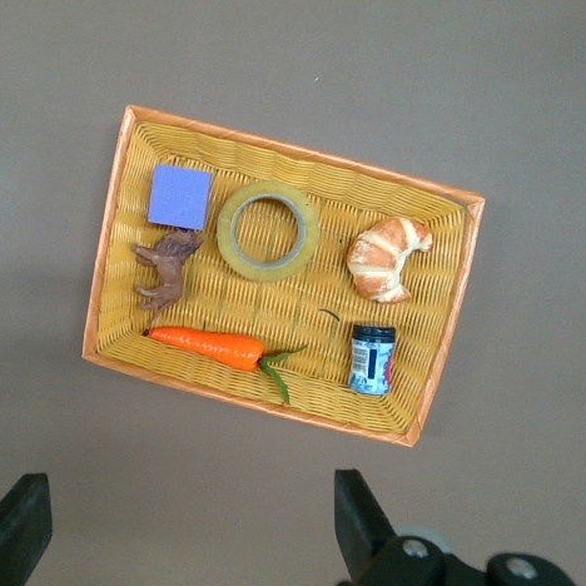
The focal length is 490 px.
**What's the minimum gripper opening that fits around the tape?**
11.5 cm

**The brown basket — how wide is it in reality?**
39.9 cm

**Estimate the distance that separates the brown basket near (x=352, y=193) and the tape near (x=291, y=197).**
7.0 cm

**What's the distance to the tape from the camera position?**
54.9 cm

